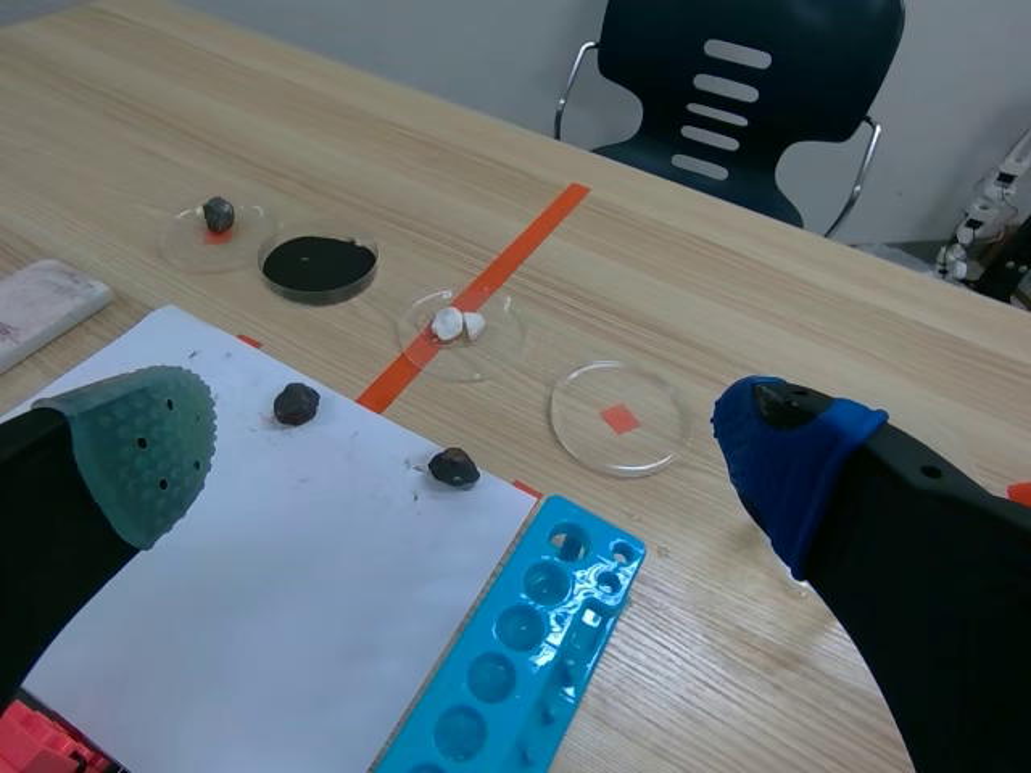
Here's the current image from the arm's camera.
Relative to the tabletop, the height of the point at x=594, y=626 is 2.6 inches.
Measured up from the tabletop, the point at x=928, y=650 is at 10.0 inches.
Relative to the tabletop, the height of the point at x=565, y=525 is 2.8 inches.
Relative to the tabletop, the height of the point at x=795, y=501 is 9.7 inches.
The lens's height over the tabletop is 12.9 inches.
